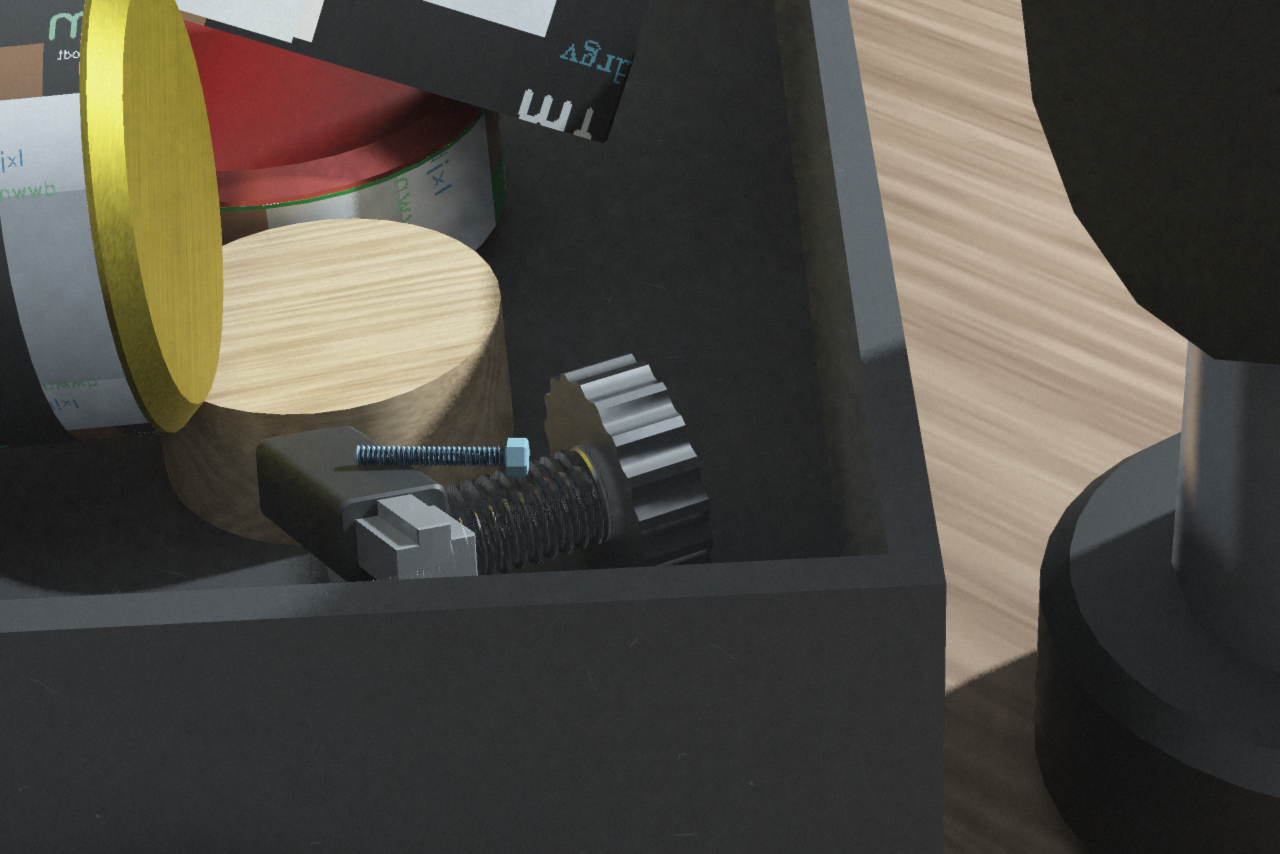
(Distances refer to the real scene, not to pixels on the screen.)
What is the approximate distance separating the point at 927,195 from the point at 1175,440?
0.460ft

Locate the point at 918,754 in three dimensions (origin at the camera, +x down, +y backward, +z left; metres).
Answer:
(0.039, -0.319, -0.033)

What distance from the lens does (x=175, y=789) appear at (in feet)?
1.053

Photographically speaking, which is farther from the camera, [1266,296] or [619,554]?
[619,554]

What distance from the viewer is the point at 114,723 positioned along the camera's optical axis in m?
0.315

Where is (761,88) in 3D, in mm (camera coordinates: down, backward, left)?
(-71, -556, -25)

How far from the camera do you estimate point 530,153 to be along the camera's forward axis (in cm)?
53.9

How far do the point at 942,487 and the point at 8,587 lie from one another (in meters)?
0.154

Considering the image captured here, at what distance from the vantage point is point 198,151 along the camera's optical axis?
426 millimetres

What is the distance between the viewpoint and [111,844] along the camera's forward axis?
12.84 inches

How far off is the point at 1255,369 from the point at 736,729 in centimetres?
7.8

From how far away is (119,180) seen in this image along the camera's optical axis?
0.373 meters

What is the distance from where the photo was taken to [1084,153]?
0.326 metres

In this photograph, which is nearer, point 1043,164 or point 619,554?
point 619,554

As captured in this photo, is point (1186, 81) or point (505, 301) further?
point (505, 301)

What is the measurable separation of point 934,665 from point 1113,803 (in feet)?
0.194

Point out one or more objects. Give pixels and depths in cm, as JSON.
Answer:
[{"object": "plug", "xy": [360, 509], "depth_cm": 36.4}]

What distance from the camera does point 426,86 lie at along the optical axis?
0.462 metres
